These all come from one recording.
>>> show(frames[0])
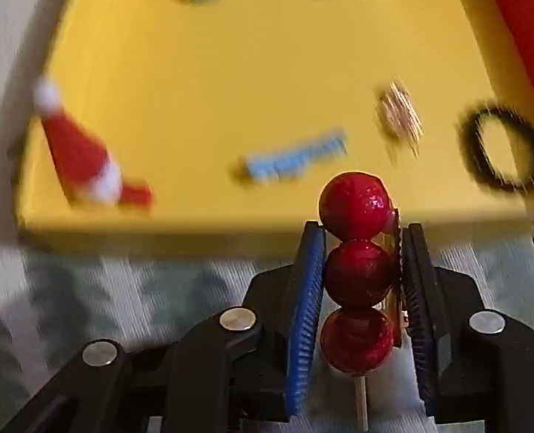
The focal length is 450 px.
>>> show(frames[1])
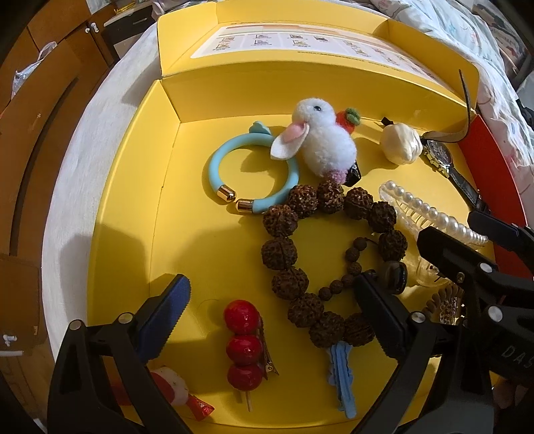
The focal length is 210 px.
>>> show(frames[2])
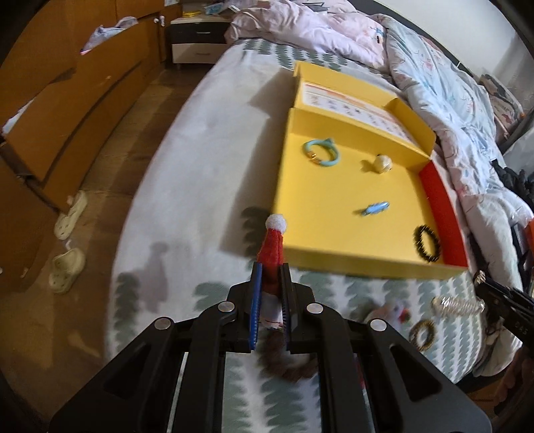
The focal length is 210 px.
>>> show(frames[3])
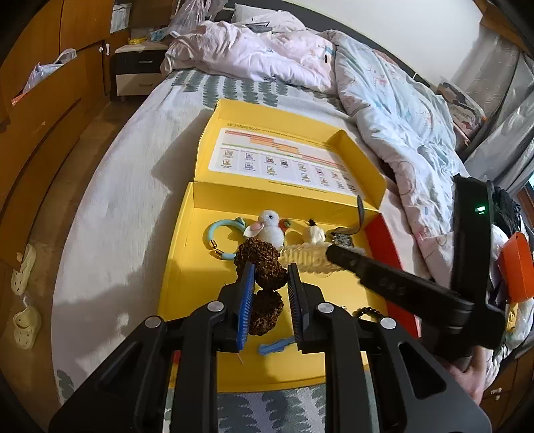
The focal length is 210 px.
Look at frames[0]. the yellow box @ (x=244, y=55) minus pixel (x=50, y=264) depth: 1.8 inches.
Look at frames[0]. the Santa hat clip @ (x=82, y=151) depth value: 7.9 inches.
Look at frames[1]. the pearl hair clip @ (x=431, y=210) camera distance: 3.7 inches.
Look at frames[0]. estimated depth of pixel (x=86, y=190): 8.4 inches.
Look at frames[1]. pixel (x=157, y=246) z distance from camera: 4.9 inches.
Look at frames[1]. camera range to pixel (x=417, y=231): 4.1 inches.
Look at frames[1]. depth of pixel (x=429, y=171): 5.5 inches.
